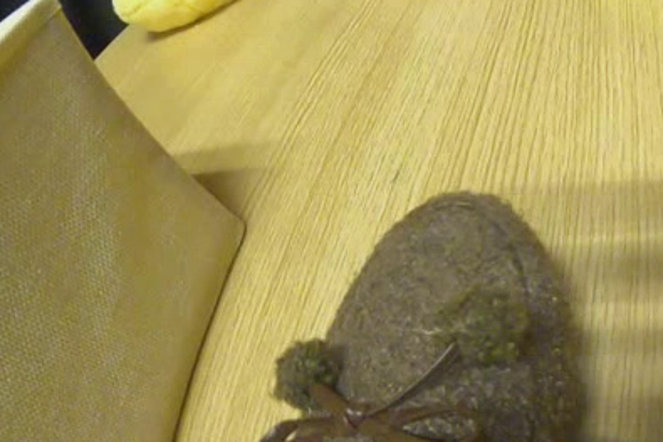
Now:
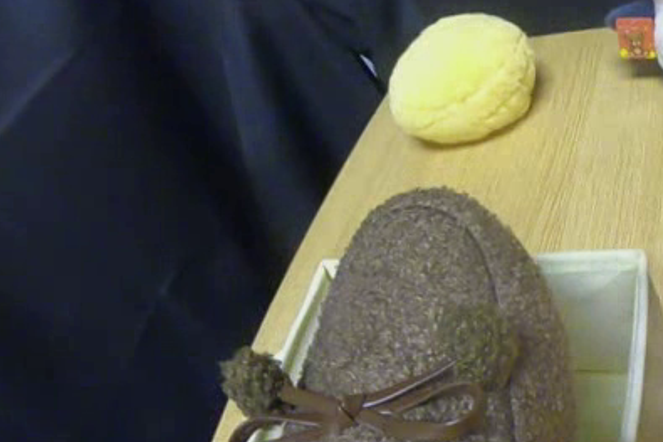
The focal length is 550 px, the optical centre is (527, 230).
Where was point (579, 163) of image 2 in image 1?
[255, 32]
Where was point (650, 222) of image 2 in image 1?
[287, 74]
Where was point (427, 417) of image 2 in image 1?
moved
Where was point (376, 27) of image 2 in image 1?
out of view
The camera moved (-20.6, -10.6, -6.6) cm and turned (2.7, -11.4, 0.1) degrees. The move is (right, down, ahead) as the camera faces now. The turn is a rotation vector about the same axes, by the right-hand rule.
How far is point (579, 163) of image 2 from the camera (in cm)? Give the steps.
Same point in image 1: (255, 32)
Lens distortion: too large to triangulate
Depth by eye ≈ 53.3 cm
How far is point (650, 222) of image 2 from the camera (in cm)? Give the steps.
Same point in image 1: (287, 74)
Lens distortion: too large to triangulate
Depth by eye ≈ 46.2 cm
